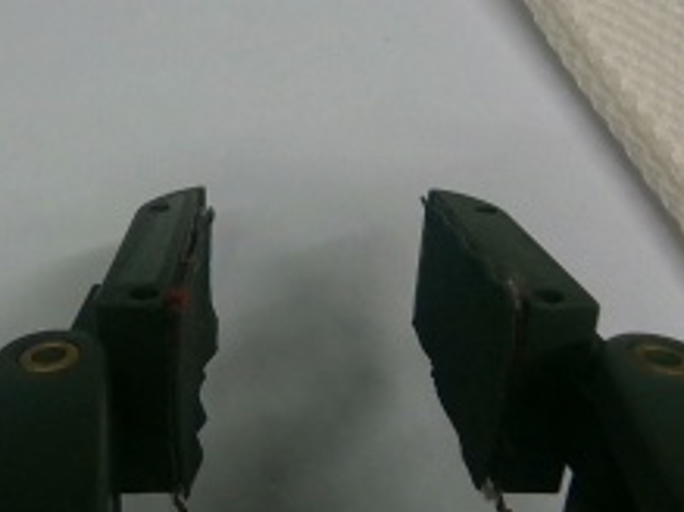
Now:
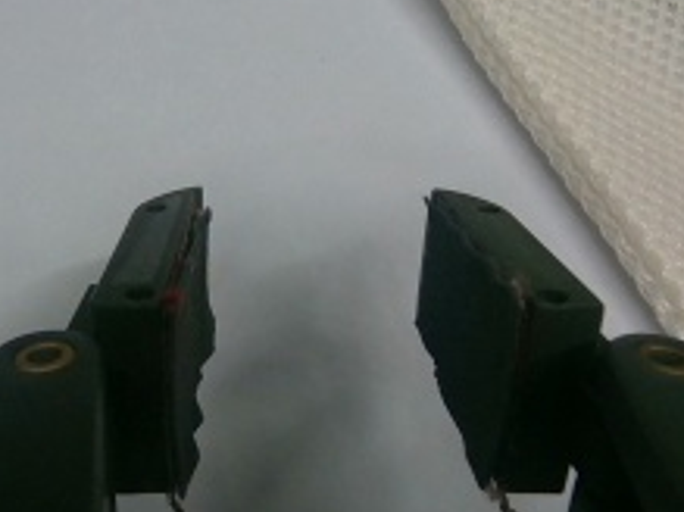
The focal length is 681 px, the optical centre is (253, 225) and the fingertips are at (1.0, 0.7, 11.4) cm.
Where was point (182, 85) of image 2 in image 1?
[232, 63]
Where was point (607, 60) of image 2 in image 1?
out of view
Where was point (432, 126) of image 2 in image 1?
[500, 112]
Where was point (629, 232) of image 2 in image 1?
out of view
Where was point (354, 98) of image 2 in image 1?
[417, 80]
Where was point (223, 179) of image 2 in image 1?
[271, 160]
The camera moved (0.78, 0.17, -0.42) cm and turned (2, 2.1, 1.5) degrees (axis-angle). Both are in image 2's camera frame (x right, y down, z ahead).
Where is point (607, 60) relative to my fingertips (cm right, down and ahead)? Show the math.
Same point in image 1: out of view, so can't triangulate
Depth by eye ≈ 15.9 cm
Right of the camera = (x - centre x) · depth / focal length = (607 - 253) · 15.9 / 681 = 8.3 cm
Down from the camera = (y - centre y) · depth / focal length = (60 - 225) · 15.9 / 681 = -3.9 cm
From the fingertips = (right, down, depth) - fingertips = (8.3, -3.9, 15.9) - (1.0, 0.7, 11.4) = (7.3, -4.6, 4.5) cm
Between the fingers? no
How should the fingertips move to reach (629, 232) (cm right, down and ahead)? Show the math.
Same point in image 1: out of view, so can't triangulate
Depth by eye ≈ 13.7 cm
Right of the camera = (x - centre x) · depth / focal length = (629 - 253) · 13.7 / 681 = 7.6 cm
Down from the camera = (y - centre y) · depth / focal length = (232 - 225) · 13.7 / 681 = 0.1 cm
From the fingertips = (right, down, depth) - fingertips = (7.6, 0.1, 13.7) - (1.0, 0.7, 11.4) = (6.6, -0.6, 2.3) cm
Between the fingers? no
